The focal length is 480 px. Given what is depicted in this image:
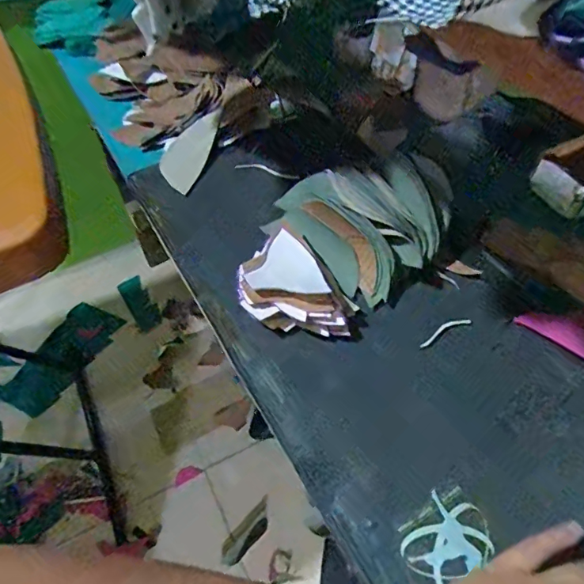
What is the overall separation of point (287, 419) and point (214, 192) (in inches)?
10.53

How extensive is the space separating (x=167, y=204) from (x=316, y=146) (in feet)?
0.683

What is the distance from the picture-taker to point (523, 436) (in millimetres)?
327

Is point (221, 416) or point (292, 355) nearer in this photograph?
point (292, 355)

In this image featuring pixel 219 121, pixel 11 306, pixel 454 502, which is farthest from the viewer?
pixel 11 306

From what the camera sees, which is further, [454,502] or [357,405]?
[357,405]

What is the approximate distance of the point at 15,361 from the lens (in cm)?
112.4

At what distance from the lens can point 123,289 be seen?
1.270 meters

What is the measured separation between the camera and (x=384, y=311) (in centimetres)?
38.9

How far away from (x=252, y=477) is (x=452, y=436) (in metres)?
0.714

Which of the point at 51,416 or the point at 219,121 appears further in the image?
the point at 51,416

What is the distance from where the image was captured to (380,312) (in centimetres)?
39.0

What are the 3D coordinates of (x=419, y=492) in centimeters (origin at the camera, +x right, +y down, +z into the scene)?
(8.2, 12.9, 30.8)

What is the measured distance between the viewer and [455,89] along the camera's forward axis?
21.95 inches

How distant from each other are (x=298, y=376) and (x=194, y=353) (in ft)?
2.658

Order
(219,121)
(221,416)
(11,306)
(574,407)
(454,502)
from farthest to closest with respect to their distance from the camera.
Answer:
(11,306)
(221,416)
(219,121)
(574,407)
(454,502)

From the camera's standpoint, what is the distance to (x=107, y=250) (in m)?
1.316

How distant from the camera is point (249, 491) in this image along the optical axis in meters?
0.954

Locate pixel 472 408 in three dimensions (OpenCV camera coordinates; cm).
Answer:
(12.8, 8.3, 34.1)

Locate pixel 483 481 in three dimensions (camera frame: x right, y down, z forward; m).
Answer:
(0.123, 0.122, 0.309)

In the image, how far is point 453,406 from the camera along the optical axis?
34.3 cm

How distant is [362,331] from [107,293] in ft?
3.464

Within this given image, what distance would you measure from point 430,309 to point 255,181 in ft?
0.801
